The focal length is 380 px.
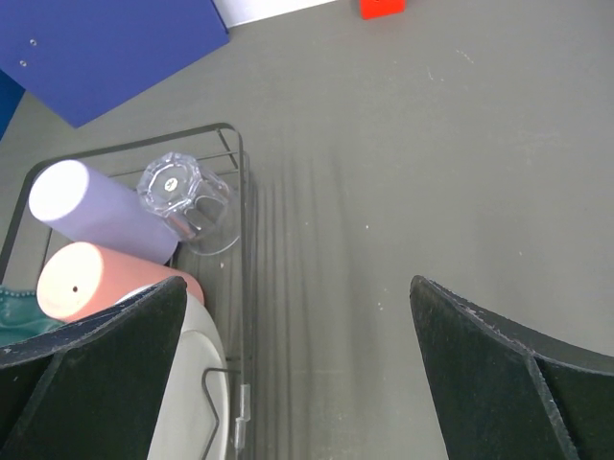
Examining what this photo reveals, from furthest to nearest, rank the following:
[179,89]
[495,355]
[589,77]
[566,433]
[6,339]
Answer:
1. [179,89]
2. [589,77]
3. [6,339]
4. [495,355]
5. [566,433]

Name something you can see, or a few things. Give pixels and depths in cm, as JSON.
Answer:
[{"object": "tumbler", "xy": [187, 195], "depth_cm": 33.8}]

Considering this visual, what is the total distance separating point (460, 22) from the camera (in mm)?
483

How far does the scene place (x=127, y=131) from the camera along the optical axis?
1.831ft

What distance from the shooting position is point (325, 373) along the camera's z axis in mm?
357

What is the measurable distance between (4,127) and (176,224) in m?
0.511

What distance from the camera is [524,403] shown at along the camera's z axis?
7.4 centimetres

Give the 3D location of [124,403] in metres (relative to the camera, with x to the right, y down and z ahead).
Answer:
(-0.048, 0.045, 0.097)

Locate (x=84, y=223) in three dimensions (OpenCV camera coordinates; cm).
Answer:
(-19.5, -0.8, 32.7)

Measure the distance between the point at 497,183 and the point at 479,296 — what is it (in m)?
0.123

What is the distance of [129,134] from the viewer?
55.4 cm

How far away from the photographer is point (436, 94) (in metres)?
0.448

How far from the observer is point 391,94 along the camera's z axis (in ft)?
1.523

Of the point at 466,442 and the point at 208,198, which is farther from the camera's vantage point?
the point at 208,198

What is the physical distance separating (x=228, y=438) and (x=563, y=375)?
0.318m

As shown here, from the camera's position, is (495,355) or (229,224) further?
(229,224)

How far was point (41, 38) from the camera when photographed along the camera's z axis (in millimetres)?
473

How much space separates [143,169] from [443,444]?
1.577 ft
